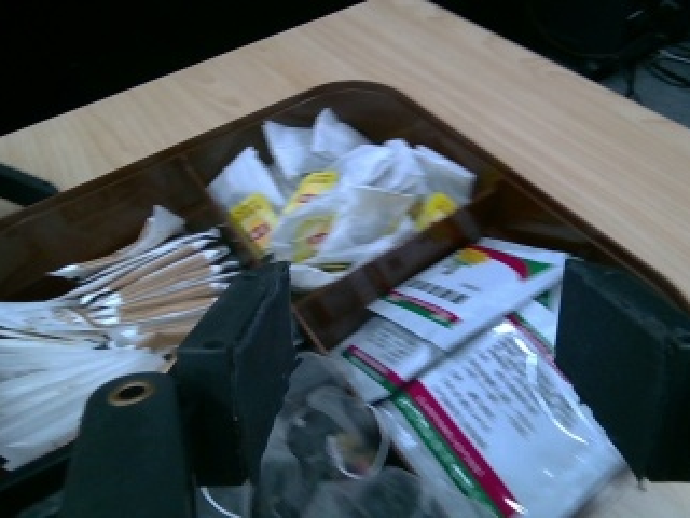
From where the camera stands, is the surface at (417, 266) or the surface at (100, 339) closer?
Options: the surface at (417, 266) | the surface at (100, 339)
the surface at (100, 339)
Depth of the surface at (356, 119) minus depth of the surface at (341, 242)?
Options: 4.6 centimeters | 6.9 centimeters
6.9 centimeters
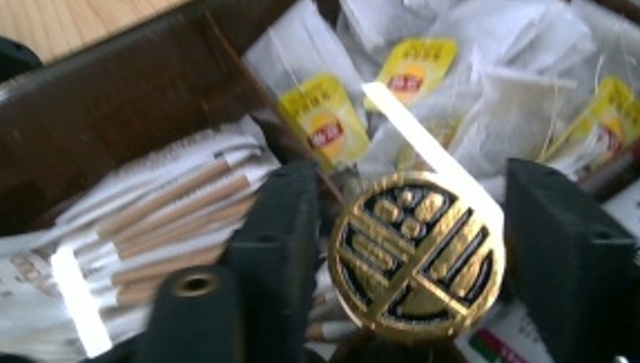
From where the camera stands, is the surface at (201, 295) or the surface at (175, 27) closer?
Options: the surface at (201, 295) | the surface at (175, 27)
the surface at (201, 295)
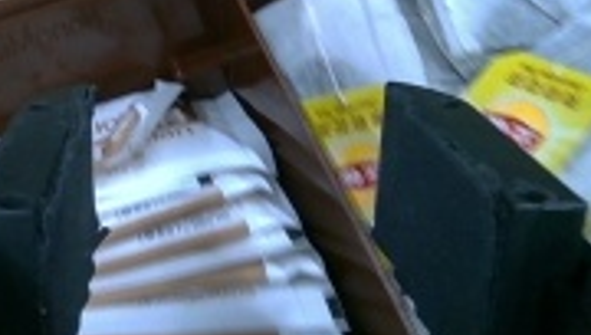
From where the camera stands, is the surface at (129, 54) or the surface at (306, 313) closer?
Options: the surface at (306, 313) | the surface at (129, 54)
the surface at (306, 313)
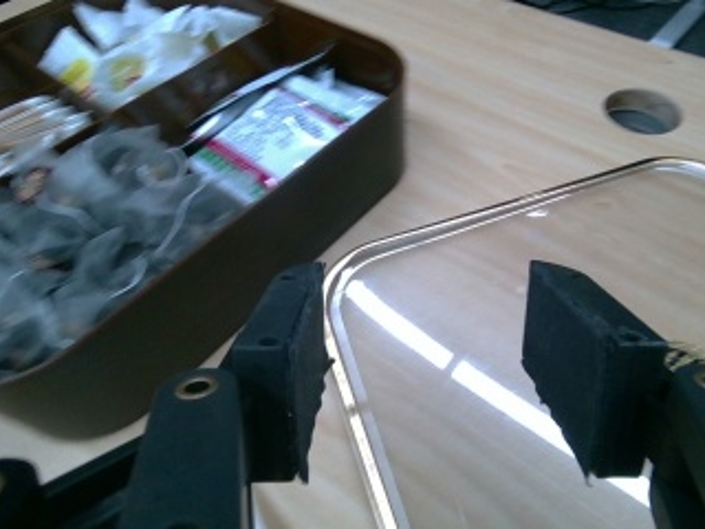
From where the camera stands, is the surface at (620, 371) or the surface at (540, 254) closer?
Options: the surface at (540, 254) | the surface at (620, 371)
the surface at (620, 371)
